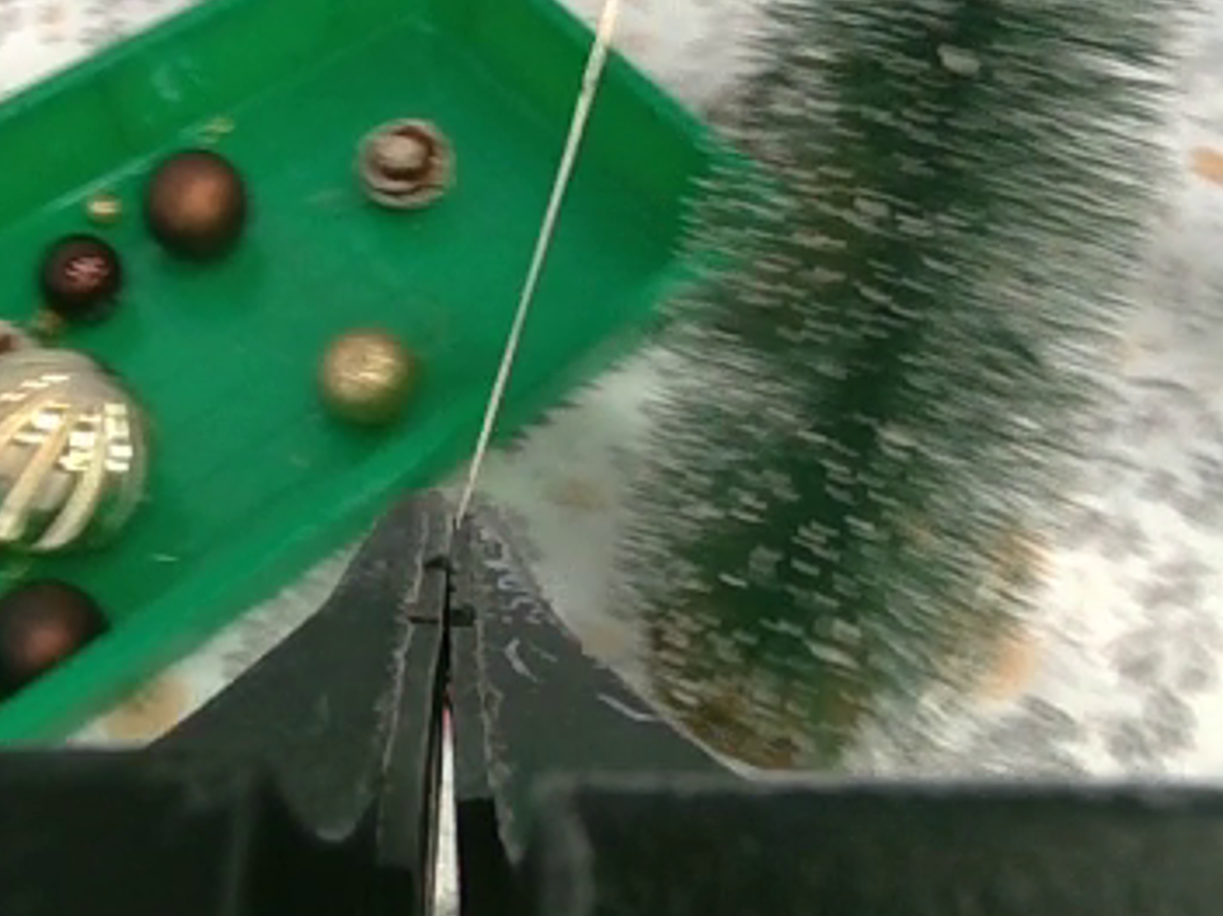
If the green tray @ [398, 19] and the glittery gold ball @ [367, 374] were both measured, the longer would be the green tray.
Toward the glittery gold ball, the green tray @ [398, 19] must move in the image in this vertical direction: down.
To sit at the horizontal centre of the frame, the glittery gold ball should move right.
